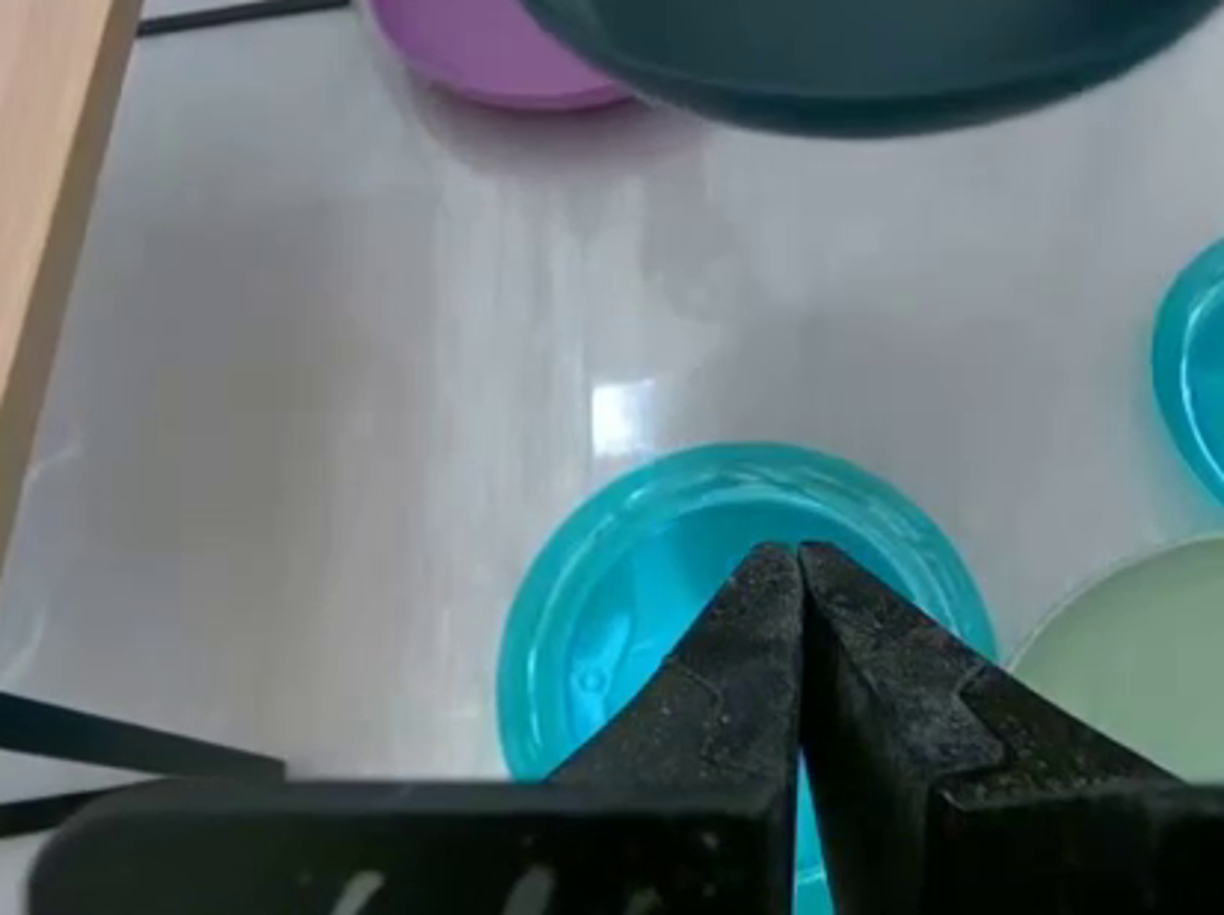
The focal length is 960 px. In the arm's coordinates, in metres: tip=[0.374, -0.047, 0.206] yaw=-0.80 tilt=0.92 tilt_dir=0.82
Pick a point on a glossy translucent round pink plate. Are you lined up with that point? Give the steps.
Glossy translucent round pink plate: at (469, 39)
Where the gripper would land, going straight down: (789, 864)
Offset right in the picture ≈ -0.134 m
Offset up in the picture ≈ 0.352 m
Picture right, in the arm's axes = (cos(yaw), sin(yaw)) = (cos(-0.80), sin(-0.80)) = (0.697, -0.717)
Picture up, in the arm's axes = (-sin(yaw), cos(yaw)) = (0.717, 0.697)
Move = offset right × picture right + offset up × picture up = -0.134 × (0.697, -0.717) + 0.352 × (0.717, 0.697) = (0.159, 0.341) m
Target = tip + move = (0.374, -0.047) + (0.159, 0.341) = (0.533, 0.294) m
Length of the move = √(0.159² + 0.341²) = 0.376 m
Lined up (within 0.02 m)? 0.376 ≥ 0.02, so no
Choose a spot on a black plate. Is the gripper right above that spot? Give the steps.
Black plate: at (798, 10)
Where the gripper would land, going straight down: (789, 864)
Offset right in the picture ≈ 0.008 m
Offset up in the picture ≈ 0.160 m
Picture right, in the arm's axes = (cos(yaw), sin(yaw)) = (cos(-0.80), sin(-0.80)) = (0.697, -0.717)
Picture up, in the arm's axes = (-sin(yaw), cos(yaw)) = (0.717, 0.697)
Move = offset right × picture right + offset up × picture up = 0.008 × (0.697, -0.717) + 0.160 × (0.717, 0.697) = (0.120, 0.106) m
Target = tip + move = (0.374, -0.047) + (0.120, 0.106) = (0.494, 0.059) m
Length of the move = √(0.120² + 0.106²) = 0.160 m
Lined up (within 0.02 m)? 0.160 ≥ 0.02, so no
